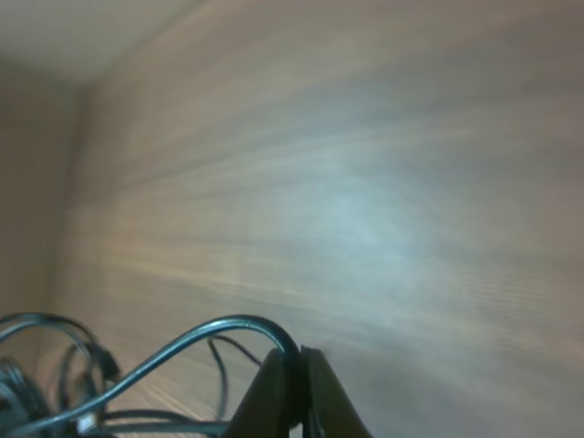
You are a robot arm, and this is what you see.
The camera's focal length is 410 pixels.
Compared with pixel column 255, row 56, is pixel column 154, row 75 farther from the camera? yep
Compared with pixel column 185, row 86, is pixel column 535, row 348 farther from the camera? nope
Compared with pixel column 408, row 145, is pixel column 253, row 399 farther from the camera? nope
